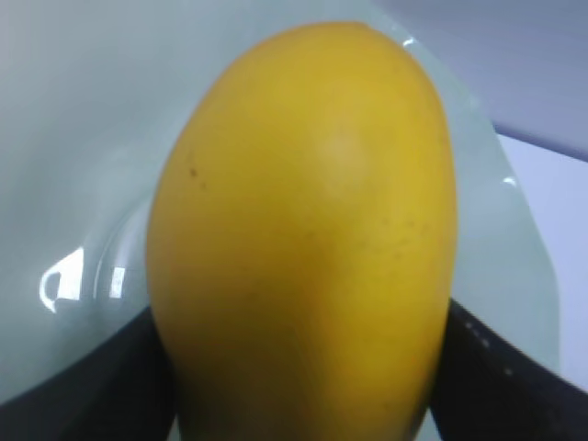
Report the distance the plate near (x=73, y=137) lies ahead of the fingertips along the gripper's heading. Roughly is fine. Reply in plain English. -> For the fingertips to be even with the plate near (x=73, y=137), the arm must advance 5 centimeters.
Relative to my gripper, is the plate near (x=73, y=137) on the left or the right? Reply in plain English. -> With the gripper as reference, the plate near (x=73, y=137) sits to the left.
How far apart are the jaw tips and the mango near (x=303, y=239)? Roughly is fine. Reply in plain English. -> From the end effector fingertips to the mango near (x=303, y=239) it is 6 centimeters.
